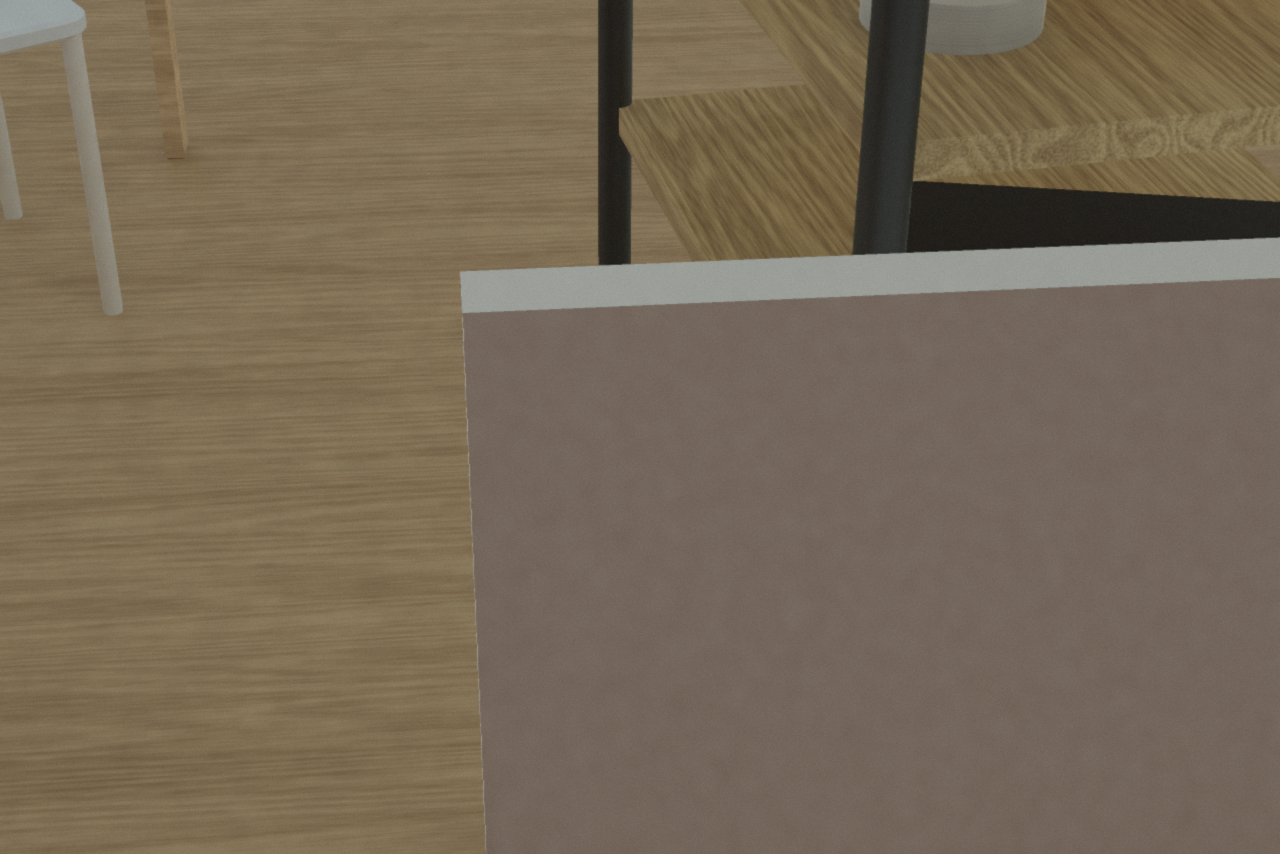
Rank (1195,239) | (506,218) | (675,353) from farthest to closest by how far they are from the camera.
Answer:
1. (506,218)
2. (1195,239)
3. (675,353)

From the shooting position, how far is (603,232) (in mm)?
1104

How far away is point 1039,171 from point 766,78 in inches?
106.84

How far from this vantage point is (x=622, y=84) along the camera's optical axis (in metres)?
1.054

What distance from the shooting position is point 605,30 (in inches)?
40.87

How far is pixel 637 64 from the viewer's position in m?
3.714

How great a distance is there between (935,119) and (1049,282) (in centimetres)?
22.3

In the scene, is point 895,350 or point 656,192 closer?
point 895,350

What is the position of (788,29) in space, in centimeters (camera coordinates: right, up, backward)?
(5.7, 15.2, -75.4)

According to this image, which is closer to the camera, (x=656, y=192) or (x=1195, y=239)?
(x=1195, y=239)

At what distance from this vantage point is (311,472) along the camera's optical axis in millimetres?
2563

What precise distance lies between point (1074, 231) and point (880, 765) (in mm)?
371

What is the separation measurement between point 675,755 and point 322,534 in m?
1.959

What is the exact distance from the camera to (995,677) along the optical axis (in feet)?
1.740

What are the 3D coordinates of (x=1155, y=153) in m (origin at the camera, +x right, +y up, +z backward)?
(0.180, 0.096, -0.690)

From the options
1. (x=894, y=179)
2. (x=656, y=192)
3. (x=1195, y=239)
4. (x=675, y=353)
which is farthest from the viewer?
(x=656, y=192)

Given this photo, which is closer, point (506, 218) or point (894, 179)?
point (894, 179)

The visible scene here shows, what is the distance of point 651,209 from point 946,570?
8.950 ft

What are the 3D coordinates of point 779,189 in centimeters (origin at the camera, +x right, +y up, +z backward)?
(6.9, 11.8, -98.0)

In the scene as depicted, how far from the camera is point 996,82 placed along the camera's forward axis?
0.707 meters

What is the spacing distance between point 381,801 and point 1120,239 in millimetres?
1387

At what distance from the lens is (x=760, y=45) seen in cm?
379.9

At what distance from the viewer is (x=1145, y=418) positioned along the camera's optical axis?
0.489m
